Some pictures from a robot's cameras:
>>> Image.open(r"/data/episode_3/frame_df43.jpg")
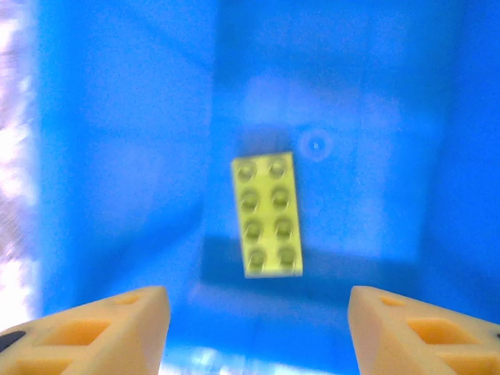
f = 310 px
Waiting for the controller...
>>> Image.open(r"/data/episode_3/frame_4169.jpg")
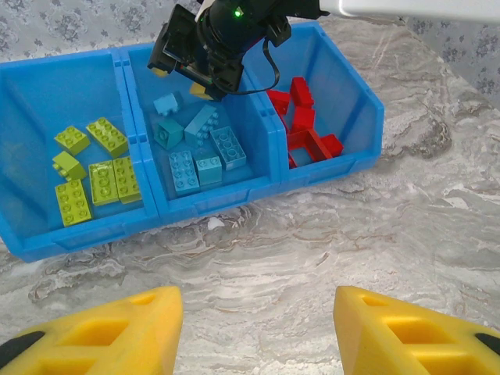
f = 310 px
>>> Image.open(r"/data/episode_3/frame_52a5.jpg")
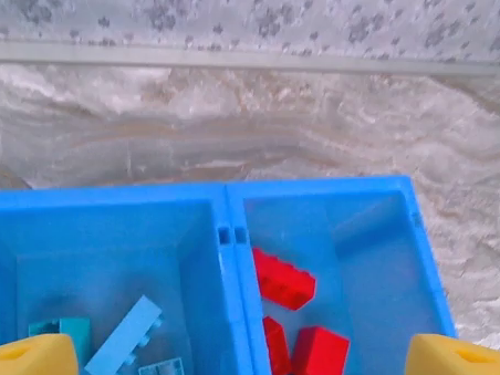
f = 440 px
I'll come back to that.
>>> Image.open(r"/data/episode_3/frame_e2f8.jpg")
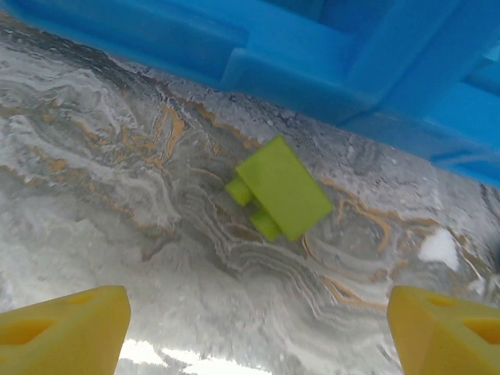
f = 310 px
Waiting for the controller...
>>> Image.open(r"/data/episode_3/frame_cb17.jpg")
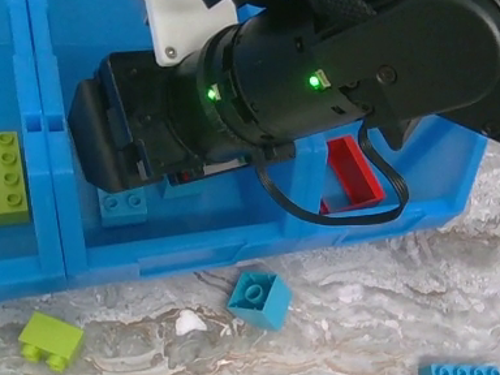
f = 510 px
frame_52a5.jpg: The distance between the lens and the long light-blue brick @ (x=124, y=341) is 12 inches.
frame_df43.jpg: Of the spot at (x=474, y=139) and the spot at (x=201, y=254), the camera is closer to the spot at (x=474, y=139).
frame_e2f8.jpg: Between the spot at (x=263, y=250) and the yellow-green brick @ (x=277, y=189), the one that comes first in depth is the yellow-green brick @ (x=277, y=189).
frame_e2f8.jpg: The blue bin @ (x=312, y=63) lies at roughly 3 inches from the camera.
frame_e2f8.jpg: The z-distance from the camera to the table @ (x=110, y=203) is 5 inches.
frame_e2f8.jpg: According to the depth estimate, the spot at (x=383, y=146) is 6 inches from the camera.
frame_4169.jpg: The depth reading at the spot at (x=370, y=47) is 26 inches.
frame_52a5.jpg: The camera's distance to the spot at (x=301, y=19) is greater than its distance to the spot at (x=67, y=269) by 5 inches.
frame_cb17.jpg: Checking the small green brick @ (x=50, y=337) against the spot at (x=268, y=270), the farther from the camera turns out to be the spot at (x=268, y=270).
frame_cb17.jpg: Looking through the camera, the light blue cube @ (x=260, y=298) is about 14 inches away.
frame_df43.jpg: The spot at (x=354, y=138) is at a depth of 7 inches.
